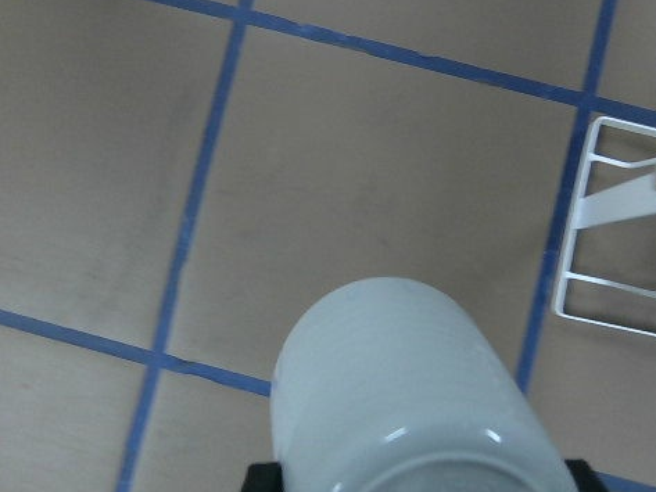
- the spot at pixel (113, 308) z-depth: 442 mm.
- depth of the spot at pixel (90, 140): 448 mm.
- camera range to the spot at pixel (150, 38): 447 mm.
- viewer distance to the spot at pixel (523, 51): 421 mm.
